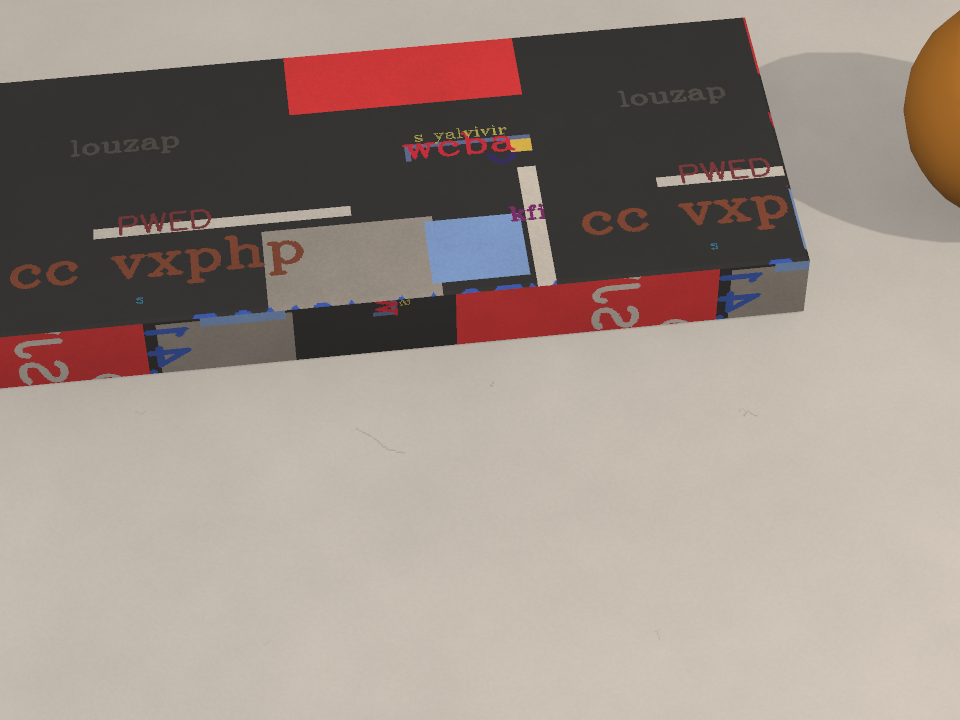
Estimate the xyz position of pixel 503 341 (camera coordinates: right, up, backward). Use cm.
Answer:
(0.6, 0.5, -68.7)

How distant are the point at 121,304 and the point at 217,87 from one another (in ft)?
0.255

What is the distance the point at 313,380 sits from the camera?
0.679 meters

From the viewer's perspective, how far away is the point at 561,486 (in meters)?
0.658

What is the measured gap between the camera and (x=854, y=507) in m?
0.653

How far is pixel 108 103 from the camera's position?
71.4 cm

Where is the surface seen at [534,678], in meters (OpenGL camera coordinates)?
(0.012, -0.072, -0.622)

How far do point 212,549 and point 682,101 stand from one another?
174 mm

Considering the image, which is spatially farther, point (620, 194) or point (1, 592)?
point (620, 194)

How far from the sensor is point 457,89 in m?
0.716

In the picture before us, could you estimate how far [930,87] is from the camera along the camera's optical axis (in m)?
0.686

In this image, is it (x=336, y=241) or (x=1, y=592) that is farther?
(x=336, y=241)

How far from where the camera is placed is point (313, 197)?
691mm

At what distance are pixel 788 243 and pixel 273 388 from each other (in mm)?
133

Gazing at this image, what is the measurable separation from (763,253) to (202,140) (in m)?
0.147

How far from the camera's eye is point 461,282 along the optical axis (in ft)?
2.206

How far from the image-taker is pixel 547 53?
28.52 inches

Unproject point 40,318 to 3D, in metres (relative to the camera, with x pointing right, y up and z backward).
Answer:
(-0.107, 0.010, -0.666)

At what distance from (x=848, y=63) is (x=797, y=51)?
1.4 cm

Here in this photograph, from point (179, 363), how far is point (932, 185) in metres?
0.199
